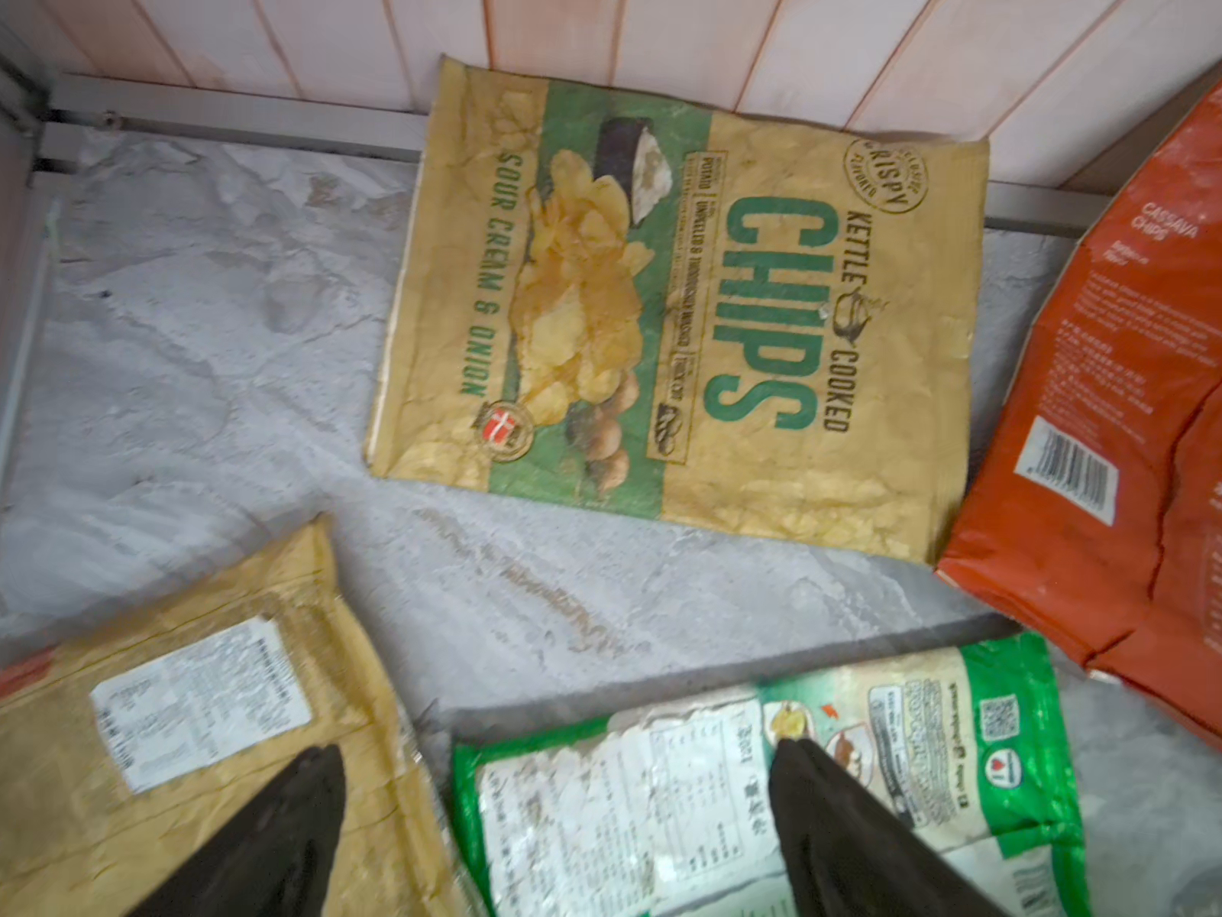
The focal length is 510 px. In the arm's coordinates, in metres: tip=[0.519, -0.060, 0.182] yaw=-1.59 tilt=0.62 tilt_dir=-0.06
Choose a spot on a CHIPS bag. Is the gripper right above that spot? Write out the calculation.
CHIPS bag: at (680, 332)
Where the gripper would land: (549, 627)
Gap right in the image ≈ 0.067 m
Gap up in the image ≈ 0.140 m
Image right, in the arm's axes = (cos(yaw), sin(yaw)) = (cos(-1.59), sin(-1.59)) = (-0.019, -1.000)
Image up, in the arm's axes = (-sin(yaw), cos(yaw)) = (1.000, -0.019)
Move = gap right * image right + gap up * image up = 0.067 * (-0.019, -1.000) + 0.140 * (1.000, -0.019) = (0.139, -0.070) m
New position = tip + move = (0.519, -0.060) + (0.139, -0.070) = (0.658, -0.130) m
Length of the move = sqrt(0.139^2 + (-0.070)^2) = 0.156 m
Lined up (within 0.02 m)? 0.156 >= 0.02, so no
